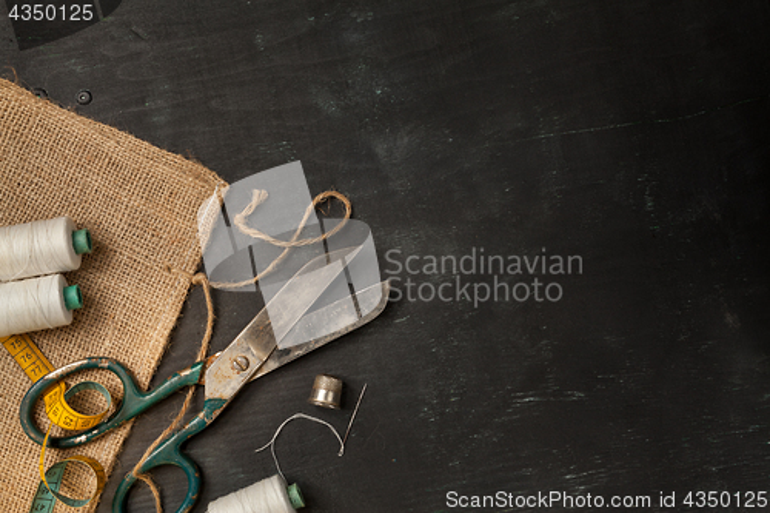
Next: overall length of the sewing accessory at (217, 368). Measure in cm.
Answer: 23.0cm
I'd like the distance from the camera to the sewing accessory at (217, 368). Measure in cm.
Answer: 45.2cm
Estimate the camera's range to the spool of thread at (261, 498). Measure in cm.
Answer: 44.2cm
